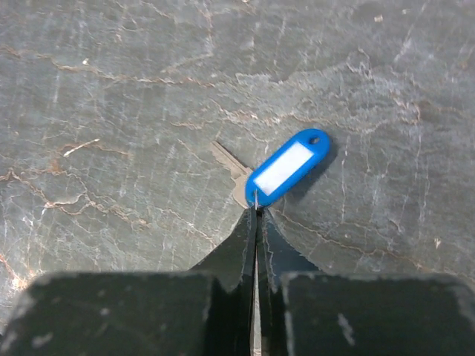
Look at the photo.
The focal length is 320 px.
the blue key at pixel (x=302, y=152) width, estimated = 1.7 cm
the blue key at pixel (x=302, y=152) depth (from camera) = 15.1 cm
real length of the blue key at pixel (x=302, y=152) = 5.0 cm
